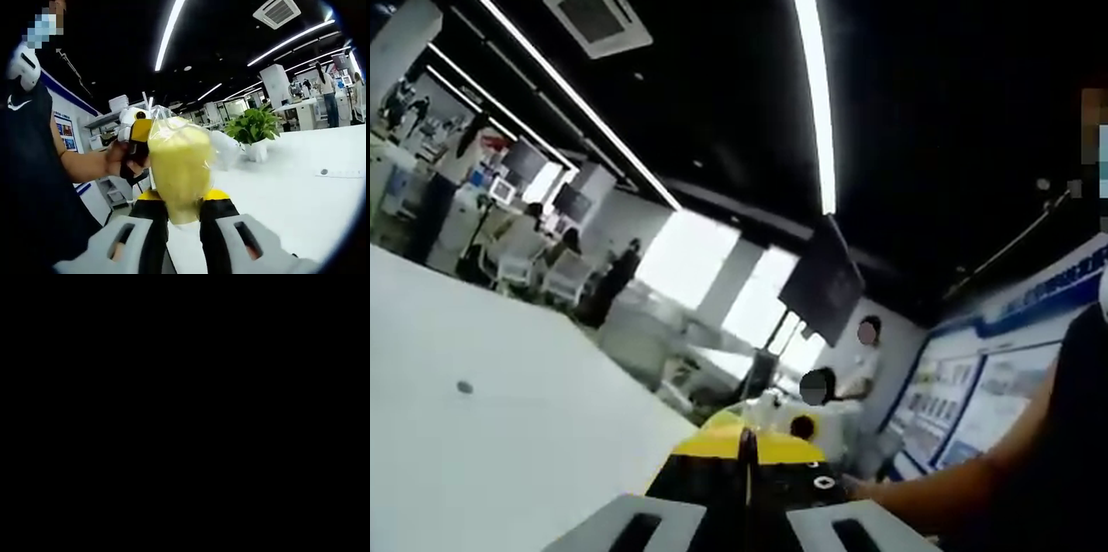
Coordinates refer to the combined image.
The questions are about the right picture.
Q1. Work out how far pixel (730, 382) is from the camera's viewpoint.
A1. About 218.1 centimetres

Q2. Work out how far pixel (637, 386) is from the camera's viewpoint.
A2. About 97.6 centimetres

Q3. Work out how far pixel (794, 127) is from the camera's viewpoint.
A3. About 262.1 centimetres

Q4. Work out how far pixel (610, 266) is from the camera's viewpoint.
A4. About 381.1 centimetres

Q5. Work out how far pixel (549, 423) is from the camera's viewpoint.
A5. About 47.3 centimetres

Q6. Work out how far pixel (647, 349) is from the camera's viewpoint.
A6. About 162.1 centimetres

